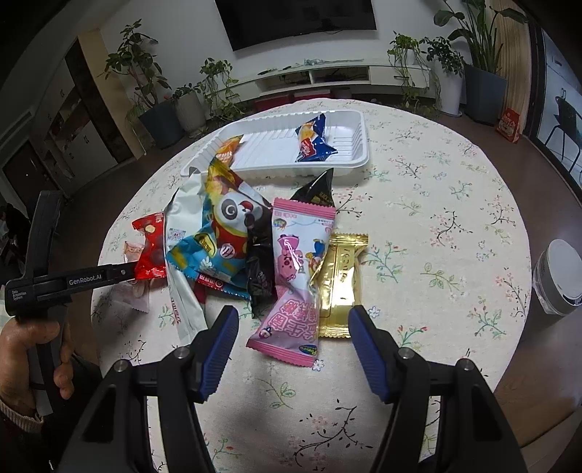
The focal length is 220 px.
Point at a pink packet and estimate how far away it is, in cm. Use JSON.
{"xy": [286, 336], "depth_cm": 13.2}
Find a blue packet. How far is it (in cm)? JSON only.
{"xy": [314, 148], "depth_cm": 25.8}
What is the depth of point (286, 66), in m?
1.575
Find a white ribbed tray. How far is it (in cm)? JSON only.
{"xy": [269, 145], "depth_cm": 35.3}
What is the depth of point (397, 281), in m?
0.167
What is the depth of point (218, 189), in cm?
14.7
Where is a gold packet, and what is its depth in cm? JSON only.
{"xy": [338, 279], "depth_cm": 16.1}
